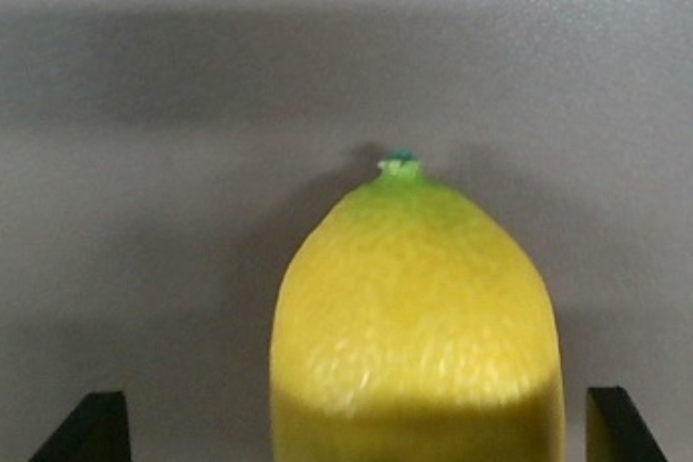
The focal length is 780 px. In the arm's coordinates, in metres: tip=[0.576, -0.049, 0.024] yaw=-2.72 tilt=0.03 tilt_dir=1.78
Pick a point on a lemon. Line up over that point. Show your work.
Lemon: at (416, 364)
Spot straight below the gripper: (359, 400)
Error right in the picture ≈ 0.012 m
Error up in the picture ≈ 0.022 m
Picture right, in the arm's axes = (cos(yaw), sin(yaw)) = (cos(-2.72), sin(-2.72)) = (-0.912, -0.409)
Picture up, in the arm's axes = (-sin(yaw), cos(yaw)) = (0.409, -0.912)
Move = error right * picture right + error up * picture up = 0.012 * (-0.912, -0.409) + 0.022 * (0.409, -0.912) = (-0.002, -0.025) m
New position = tip + move = (0.576, -0.049) + (-0.002, -0.025) = (0.574, -0.074) m
Length of the move = sqrt((-0.002)^2 + (-0.025)^2) = 0.025 m
Lined up before moving (within 0.02 m)? 0.025 >= 0.02, so no
